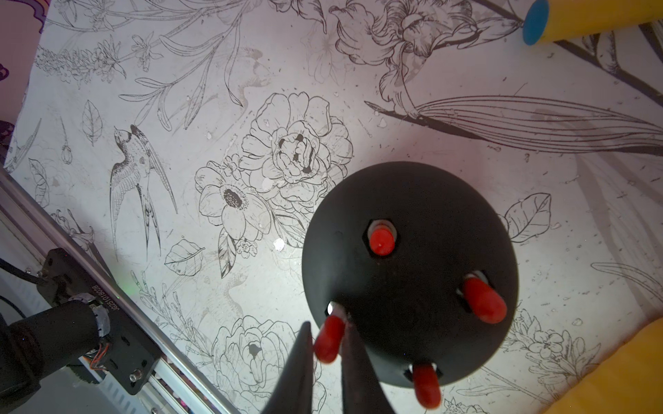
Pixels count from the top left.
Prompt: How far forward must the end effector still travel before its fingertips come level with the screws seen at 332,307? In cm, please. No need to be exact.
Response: Looking down the gripper's axis, the fingertips are behind the screws seen at 332,307 by 1 cm.

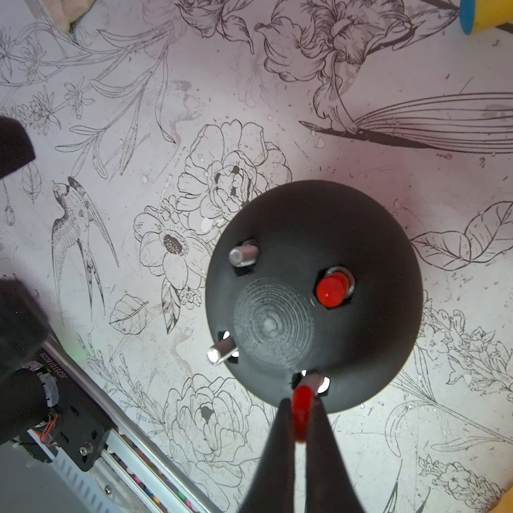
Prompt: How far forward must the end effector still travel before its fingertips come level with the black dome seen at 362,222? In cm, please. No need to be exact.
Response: Looking down the gripper's axis, the fingertips are behind the black dome seen at 362,222 by 6 cm.

